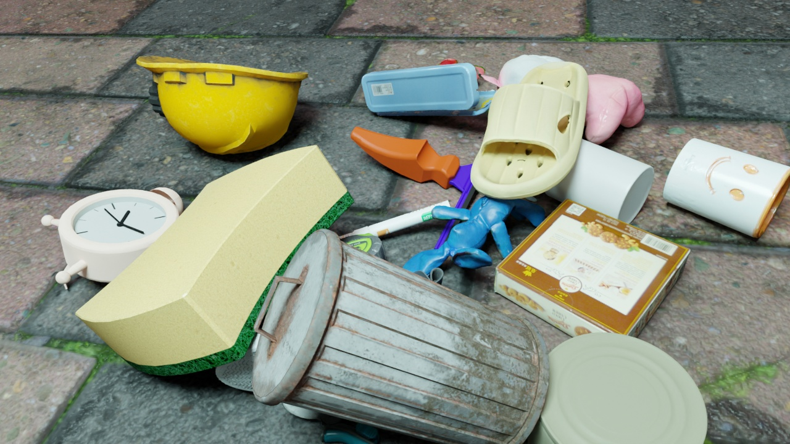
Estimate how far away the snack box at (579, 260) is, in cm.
59.4
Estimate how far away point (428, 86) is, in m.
0.796
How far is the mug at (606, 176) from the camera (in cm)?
68.0
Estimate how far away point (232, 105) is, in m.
0.763
